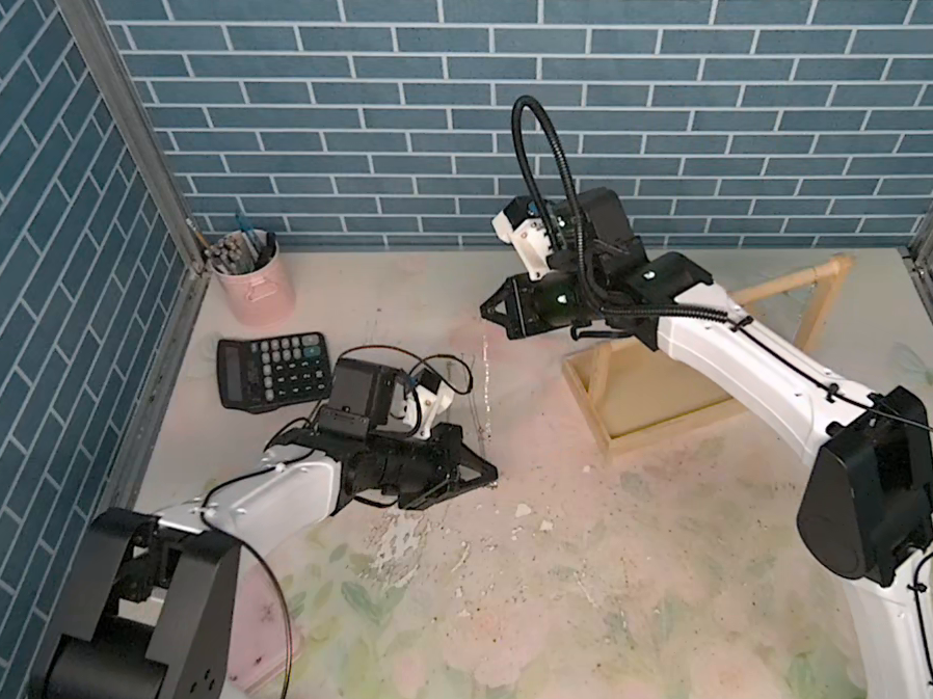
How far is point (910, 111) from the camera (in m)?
1.077
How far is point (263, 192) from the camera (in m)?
1.183
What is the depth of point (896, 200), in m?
1.201
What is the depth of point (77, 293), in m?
0.949
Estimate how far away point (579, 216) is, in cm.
70.3
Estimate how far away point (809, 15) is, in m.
0.962
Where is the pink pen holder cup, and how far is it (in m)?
(263, 296), 1.071 m
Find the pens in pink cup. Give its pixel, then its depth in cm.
(248, 248), 108.8 cm
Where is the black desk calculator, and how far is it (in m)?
(257, 373), 1.051 m
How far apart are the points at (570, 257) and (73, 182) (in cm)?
64.4
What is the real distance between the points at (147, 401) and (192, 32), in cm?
51.8
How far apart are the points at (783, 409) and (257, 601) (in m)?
0.617
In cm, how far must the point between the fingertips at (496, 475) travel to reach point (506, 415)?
17.3
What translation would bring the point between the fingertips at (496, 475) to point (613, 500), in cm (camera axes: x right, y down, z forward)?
14.4, 4.9, 8.7
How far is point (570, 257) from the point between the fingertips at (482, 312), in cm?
18.2
